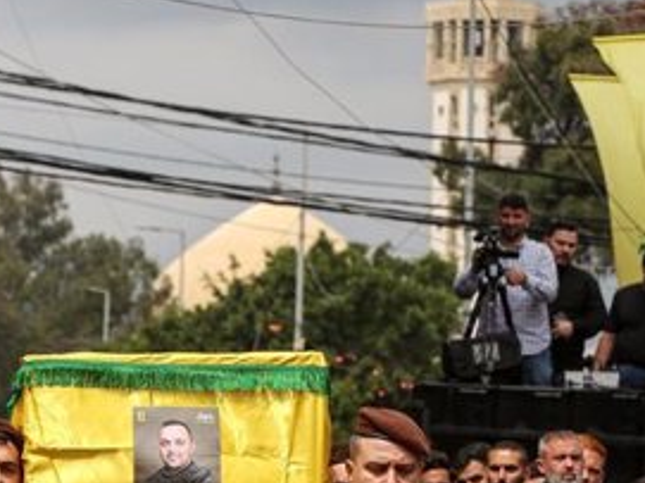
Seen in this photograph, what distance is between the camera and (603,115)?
33.0 meters

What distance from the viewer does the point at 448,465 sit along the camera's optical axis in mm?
18170

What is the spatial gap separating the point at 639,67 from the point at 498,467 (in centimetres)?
1572

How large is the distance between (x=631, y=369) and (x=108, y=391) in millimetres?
10727

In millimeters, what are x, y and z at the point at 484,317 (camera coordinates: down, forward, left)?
(503, 21547, -1067)

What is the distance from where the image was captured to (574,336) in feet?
71.9

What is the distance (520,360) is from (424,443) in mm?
8675

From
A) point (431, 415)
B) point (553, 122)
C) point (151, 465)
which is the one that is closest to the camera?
point (151, 465)

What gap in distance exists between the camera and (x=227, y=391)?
467 inches

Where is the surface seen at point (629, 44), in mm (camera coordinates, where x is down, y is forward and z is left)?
(-1966, 32729, -3057)

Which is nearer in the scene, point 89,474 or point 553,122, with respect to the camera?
point 89,474

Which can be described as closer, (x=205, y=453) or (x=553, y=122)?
(x=205, y=453)

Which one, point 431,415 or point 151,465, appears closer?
point 151,465

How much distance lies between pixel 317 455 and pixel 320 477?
81mm

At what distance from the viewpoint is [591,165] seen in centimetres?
7747

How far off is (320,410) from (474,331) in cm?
964

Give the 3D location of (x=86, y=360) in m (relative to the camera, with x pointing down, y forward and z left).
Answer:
(0.44, 11.96, 0.87)

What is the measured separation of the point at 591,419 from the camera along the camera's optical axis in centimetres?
2006

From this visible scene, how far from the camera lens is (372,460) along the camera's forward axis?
1203 centimetres

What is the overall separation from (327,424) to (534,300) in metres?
9.64

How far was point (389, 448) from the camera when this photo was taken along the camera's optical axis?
12.0m

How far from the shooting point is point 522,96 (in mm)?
80165

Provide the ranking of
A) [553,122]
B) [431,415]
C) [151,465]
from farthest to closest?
[553,122]
[431,415]
[151,465]
